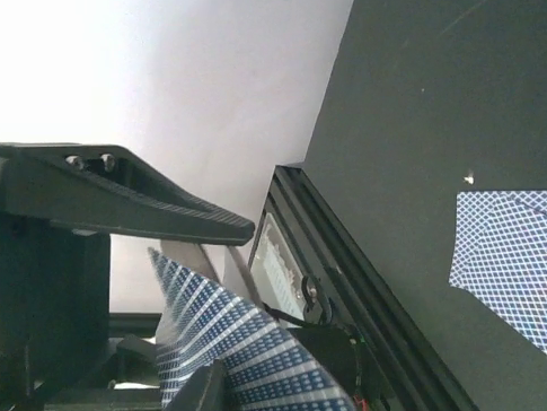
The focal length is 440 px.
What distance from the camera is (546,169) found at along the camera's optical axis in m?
0.24

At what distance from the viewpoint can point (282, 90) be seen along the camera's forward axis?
0.57m

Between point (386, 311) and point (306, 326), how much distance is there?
0.07 metres

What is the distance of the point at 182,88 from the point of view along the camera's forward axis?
0.54m

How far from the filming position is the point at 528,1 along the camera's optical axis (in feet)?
0.86

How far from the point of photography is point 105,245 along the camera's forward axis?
18.3 cm

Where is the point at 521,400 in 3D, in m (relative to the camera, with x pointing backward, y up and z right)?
(-0.238, -0.105, 0.134)

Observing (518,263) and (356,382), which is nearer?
(518,263)

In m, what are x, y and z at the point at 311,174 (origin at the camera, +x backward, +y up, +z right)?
(-0.519, 0.035, 0.044)

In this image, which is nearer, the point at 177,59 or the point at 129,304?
the point at 177,59

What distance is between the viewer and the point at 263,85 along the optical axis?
55.9 cm

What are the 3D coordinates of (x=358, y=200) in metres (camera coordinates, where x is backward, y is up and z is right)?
(-0.417, 0.004, 0.078)

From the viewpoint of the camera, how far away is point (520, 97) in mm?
261

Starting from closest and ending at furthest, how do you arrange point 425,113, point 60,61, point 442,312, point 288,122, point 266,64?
point 442,312 → point 425,113 → point 60,61 → point 266,64 → point 288,122

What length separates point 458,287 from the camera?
11.35 inches

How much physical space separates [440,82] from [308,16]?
0.26m

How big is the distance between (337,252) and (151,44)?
1.014 feet

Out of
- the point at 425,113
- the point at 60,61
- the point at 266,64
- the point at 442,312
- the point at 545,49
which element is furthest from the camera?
the point at 266,64

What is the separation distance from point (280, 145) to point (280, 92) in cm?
7.2

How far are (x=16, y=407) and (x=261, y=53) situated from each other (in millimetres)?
470

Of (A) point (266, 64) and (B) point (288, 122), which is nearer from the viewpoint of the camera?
(A) point (266, 64)

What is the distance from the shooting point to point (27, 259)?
14.5 cm

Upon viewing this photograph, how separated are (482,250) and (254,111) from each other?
36.6 cm
